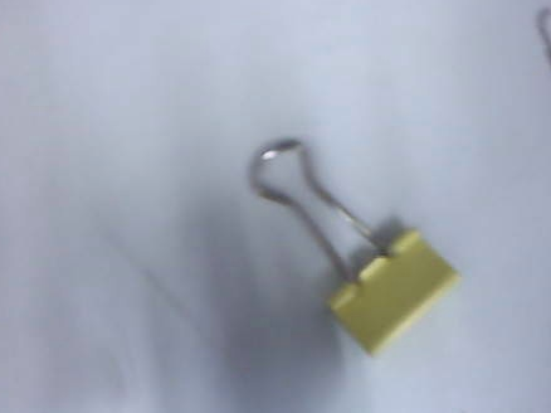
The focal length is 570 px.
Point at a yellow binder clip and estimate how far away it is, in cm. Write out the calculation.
Location: (383, 299)
Edge pixels: (260, 151), (417, 318)
Apparent size = sqrt((417 - 260)^2 + (318 - 151)^2) = 229 px
Real size ≈ 4.9 cm
Distance from the camera = focal length * real size / apparent size = 570 * 4.9 / 229 = 12.2 cm
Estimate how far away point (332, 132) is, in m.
0.127
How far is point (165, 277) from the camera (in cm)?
12.2
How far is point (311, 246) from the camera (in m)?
0.126
